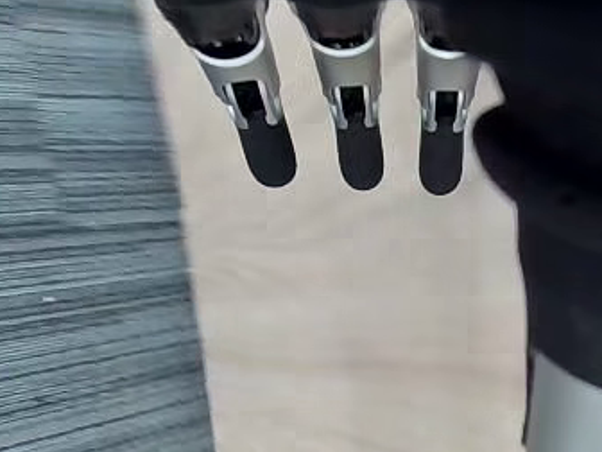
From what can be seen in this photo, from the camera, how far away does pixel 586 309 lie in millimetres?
61

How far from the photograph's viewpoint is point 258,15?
10.0 centimetres

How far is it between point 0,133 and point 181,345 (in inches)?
10.27

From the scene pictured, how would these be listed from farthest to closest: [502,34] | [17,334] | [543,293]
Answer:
[17,334] → [543,293] → [502,34]

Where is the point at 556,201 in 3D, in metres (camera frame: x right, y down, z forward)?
(0.029, -0.003, 0.059)

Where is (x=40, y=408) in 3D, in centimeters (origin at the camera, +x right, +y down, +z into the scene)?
(-24.1, 17.5, 57.3)

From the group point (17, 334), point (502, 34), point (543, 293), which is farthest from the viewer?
point (17, 334)

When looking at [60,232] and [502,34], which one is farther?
[60,232]

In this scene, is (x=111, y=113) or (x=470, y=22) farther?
(x=111, y=113)

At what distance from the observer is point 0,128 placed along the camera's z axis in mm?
604

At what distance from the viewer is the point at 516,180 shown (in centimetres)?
6.5

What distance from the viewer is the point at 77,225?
612 millimetres

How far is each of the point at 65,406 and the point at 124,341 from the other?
7.8cm

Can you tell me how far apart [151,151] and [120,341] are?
20.4 centimetres

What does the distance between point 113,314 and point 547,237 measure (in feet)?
1.952

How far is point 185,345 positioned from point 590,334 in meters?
0.603

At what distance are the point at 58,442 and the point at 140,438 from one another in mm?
72

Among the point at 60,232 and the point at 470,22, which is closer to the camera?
the point at 470,22

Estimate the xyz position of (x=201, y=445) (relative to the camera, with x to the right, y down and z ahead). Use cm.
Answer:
(-10.7, 24.4, 62.2)

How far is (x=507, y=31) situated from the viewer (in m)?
0.042

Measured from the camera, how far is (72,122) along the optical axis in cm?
62.8

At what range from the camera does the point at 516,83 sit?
0.058 metres

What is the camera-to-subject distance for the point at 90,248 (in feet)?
2.010
